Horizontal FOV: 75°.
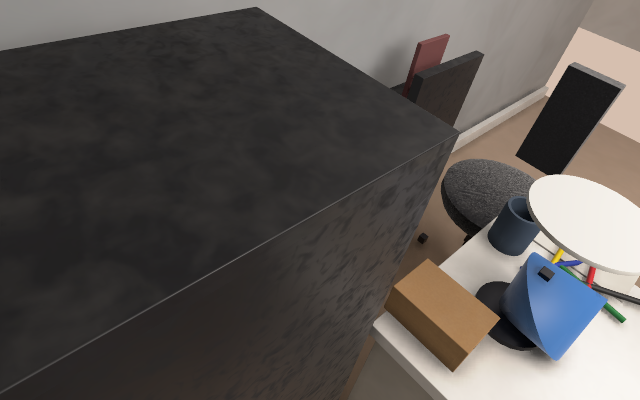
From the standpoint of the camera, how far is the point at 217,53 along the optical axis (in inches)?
24.46

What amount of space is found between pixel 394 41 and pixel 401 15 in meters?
0.10

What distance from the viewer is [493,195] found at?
5.435 feet

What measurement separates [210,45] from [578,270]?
1.10 metres

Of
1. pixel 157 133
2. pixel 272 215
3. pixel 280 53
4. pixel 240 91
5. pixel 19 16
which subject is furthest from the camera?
pixel 19 16

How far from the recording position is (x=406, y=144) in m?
0.52

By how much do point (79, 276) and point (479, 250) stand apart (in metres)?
1.04

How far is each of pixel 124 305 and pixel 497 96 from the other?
3092 millimetres

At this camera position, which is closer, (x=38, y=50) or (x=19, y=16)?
(x=38, y=50)

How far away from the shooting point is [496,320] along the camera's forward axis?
35.09 inches

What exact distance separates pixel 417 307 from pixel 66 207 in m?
0.71

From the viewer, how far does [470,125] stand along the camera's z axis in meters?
2.92

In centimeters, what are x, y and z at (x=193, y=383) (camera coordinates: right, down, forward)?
(-13.8, 20.0, 45.4)

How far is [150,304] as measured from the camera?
32.0cm

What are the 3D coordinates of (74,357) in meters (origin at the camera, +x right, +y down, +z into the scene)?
(-0.172, 0.110, 0.291)

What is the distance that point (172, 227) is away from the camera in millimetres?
376

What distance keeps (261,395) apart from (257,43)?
0.56m

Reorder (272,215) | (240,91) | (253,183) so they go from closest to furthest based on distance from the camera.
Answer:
(272,215) → (253,183) → (240,91)

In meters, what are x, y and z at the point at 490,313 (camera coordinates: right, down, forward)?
(0.369, 0.246, 0.902)

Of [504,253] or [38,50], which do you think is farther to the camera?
[504,253]

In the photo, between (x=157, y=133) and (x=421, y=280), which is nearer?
(x=157, y=133)

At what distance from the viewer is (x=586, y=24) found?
5012 millimetres

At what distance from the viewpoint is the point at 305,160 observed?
0.47 meters
